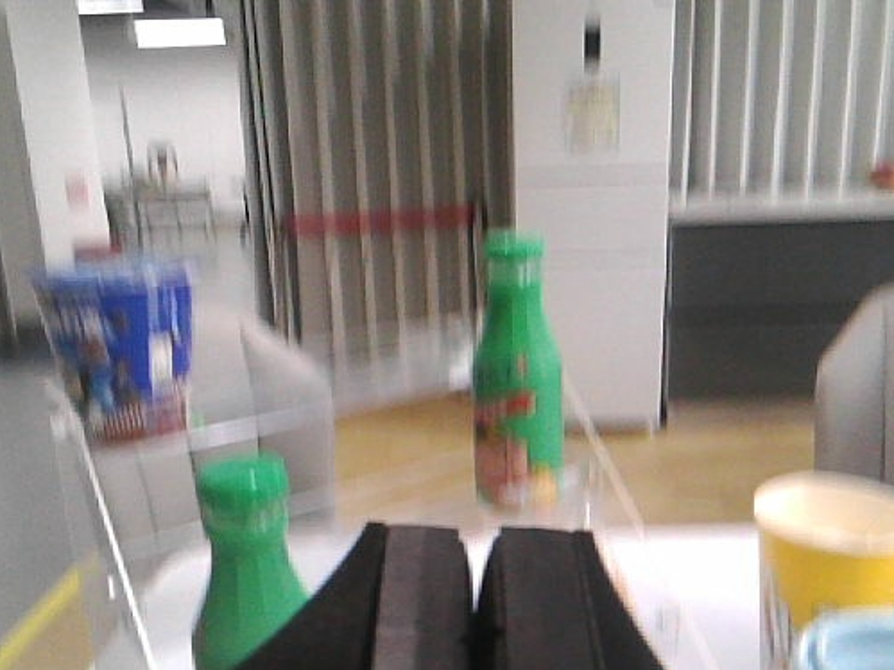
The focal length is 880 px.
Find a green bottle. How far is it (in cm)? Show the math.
Pixel: (516, 357)
Edges: (514, 233), (520, 505)
Apparent span = √((520 - 514)² + (505 - 233)²) = 272 px
Physical span ≈ 18.9 cm
Depth = focal length · physical span / apparent span = 880 · 18.9 / 272 = 61.1 cm
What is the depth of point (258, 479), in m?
0.433
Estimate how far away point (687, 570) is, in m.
0.937
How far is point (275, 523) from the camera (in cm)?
43.4
